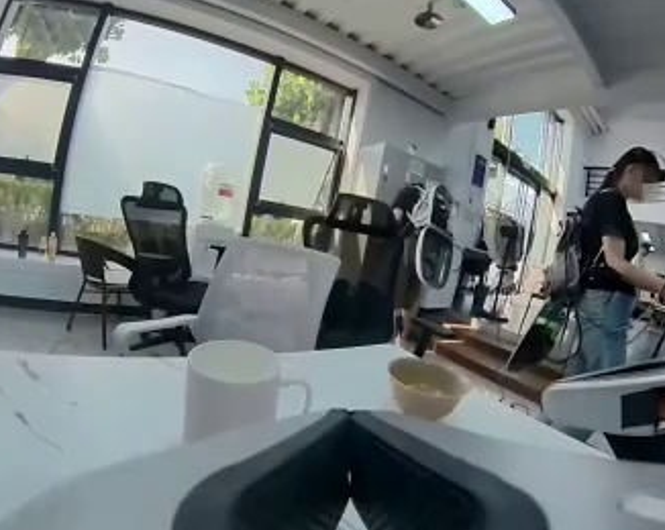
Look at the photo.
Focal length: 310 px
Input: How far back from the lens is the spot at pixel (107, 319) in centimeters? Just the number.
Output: 213
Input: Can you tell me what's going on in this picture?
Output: A mug and a small bowl sit on a white table in a bright room with office chairs and big windows, while a person in a dark cap and T-shirt stands off to the right.
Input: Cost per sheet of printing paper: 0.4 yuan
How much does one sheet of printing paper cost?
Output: One sheet costs 0.4 yuan.
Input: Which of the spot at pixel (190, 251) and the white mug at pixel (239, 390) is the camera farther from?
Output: spot at pixel (190, 251)
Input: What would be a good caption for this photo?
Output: A sunlit workspace seen from the tabletop.
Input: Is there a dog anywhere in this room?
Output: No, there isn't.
